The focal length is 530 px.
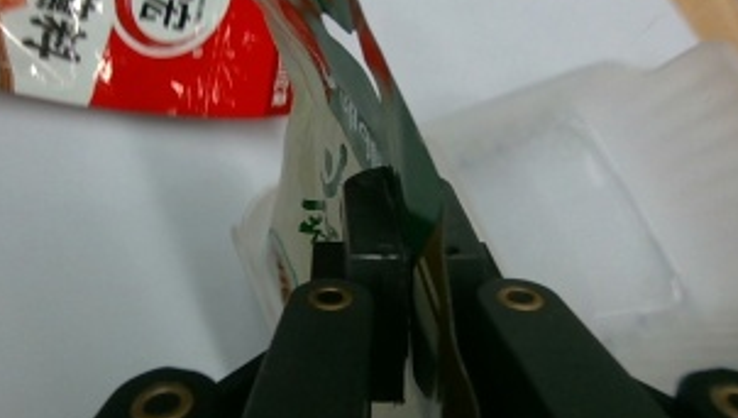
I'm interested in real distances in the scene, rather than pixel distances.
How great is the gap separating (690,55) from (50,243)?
1.025 ft

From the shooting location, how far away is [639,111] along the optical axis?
285 mm

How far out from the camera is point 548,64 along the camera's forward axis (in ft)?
1.08

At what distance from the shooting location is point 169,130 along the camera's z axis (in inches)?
10.46

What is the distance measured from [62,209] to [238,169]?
0.276ft

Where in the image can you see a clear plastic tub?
(673, 191)

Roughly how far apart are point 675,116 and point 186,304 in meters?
0.26

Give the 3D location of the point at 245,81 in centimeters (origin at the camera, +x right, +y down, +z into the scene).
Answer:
(-6.4, -6.6, 26.9)

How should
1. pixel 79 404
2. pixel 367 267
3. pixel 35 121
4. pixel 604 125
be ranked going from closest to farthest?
pixel 367 267 < pixel 79 404 < pixel 35 121 < pixel 604 125

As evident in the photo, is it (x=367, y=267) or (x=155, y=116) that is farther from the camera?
(x=155, y=116)

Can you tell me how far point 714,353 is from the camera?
0.880ft

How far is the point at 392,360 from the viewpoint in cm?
8.2

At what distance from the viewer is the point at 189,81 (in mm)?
267

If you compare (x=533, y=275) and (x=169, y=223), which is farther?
(x=533, y=275)

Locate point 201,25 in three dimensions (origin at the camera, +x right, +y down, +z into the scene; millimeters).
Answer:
(-91, -100, 280)

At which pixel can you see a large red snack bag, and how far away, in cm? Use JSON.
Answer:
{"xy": [91, 1], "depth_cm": 27.3}

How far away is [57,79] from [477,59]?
23.2 centimetres

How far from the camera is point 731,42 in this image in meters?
0.40

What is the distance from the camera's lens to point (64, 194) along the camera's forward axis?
246mm
